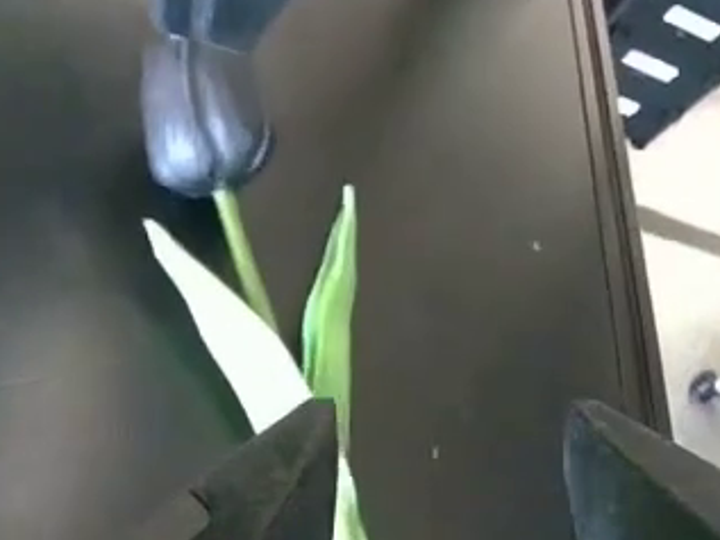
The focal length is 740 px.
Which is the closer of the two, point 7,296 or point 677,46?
point 7,296

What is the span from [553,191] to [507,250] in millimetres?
38

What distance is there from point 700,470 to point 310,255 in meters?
0.145

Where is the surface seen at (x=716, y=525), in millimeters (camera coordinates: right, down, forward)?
(33, 24, 65)

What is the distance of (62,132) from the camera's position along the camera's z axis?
0.649 feet

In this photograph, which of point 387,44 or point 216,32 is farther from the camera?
point 387,44

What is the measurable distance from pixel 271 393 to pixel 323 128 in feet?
0.323

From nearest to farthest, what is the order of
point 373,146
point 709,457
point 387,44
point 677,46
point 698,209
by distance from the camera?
point 373,146
point 387,44
point 677,46
point 709,457
point 698,209

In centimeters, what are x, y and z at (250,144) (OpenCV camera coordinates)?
(-2.7, -3.1, 18.6)

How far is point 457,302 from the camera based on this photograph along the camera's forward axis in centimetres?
22.3

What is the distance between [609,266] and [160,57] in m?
0.164

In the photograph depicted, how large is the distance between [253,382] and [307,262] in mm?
49

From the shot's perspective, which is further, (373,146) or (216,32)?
(373,146)

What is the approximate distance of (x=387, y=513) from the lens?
0.596 feet

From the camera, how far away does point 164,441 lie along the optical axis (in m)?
0.169

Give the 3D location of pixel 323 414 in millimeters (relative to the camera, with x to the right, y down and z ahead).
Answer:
(-5, 19, 95)

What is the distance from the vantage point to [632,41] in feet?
1.685

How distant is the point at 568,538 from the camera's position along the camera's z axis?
0.199 m

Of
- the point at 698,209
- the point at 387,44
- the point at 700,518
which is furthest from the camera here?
the point at 698,209

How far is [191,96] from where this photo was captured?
0.178 m

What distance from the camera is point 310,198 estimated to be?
22.0 cm

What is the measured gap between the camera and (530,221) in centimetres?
25.3

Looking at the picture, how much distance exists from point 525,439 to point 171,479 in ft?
0.331
